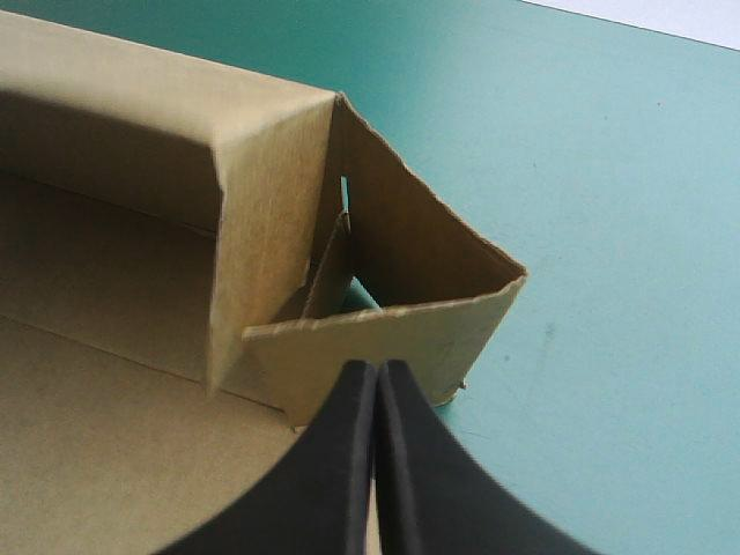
Q: How far are the gripper fingertips from the box seen at (183, 249) in centimeters? Roughly is fine. Digits only.
A: 31
